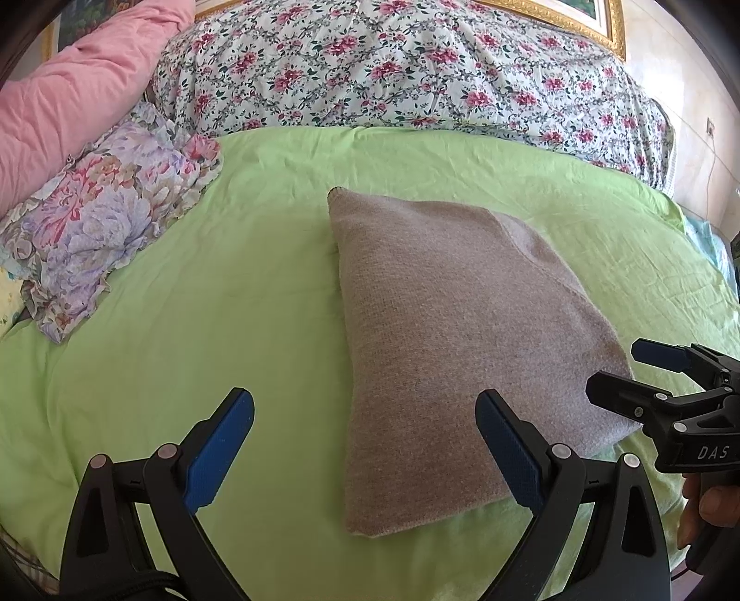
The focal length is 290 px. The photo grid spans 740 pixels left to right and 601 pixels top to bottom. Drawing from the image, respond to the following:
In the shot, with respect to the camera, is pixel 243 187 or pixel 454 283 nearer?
pixel 454 283

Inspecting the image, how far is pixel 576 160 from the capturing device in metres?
0.46

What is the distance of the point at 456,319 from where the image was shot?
17.9 centimetres

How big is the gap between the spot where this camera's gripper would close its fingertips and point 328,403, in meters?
0.08

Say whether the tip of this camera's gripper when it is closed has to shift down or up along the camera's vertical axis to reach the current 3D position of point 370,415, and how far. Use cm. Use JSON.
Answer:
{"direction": "down", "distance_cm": 2.5}

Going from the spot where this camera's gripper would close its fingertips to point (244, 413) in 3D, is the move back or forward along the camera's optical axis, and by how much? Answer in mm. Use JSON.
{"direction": "back", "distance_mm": 35}

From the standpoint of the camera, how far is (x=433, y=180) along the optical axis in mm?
450

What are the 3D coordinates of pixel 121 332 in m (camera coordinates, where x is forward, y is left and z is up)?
(0.248, 0.291, -0.027)

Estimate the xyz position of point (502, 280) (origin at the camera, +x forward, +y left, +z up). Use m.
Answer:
(0.203, -0.106, 0.023)

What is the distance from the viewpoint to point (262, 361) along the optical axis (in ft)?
0.74

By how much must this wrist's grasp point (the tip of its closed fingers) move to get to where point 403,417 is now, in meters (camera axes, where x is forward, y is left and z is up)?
(0.018, -0.021, -0.024)

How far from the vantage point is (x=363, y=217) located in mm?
260

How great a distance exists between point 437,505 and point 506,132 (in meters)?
0.63

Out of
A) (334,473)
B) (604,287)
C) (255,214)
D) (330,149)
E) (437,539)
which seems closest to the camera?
(437,539)

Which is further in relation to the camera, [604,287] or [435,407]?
[604,287]

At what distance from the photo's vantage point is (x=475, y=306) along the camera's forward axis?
185 millimetres

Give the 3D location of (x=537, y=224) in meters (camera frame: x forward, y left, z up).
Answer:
(0.396, -0.286, 0.142)

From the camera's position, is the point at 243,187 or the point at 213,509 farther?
the point at 243,187

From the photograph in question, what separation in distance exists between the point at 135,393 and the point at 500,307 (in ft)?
1.06

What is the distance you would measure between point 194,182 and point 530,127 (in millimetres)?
695

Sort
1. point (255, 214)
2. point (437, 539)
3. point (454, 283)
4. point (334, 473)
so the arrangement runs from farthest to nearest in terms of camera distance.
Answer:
point (255, 214) > point (454, 283) > point (334, 473) > point (437, 539)

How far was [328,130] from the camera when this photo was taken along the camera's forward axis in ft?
1.54

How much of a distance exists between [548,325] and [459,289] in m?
0.07

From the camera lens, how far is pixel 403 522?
0.12 meters

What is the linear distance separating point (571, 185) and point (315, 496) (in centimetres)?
69.6

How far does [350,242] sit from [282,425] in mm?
162

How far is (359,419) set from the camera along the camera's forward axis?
0.16 m
